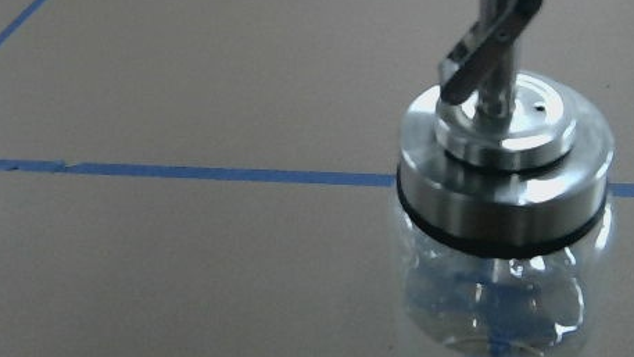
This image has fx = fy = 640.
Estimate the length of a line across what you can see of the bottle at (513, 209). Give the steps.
Physical size ≈ 5.3 cm
Edges: (394, 208), (611, 211)
Size in the image = √((611 − 394)² + (211 − 208)²) = 217 px
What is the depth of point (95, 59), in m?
0.49
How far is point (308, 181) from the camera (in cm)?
38.3
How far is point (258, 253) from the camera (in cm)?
34.3
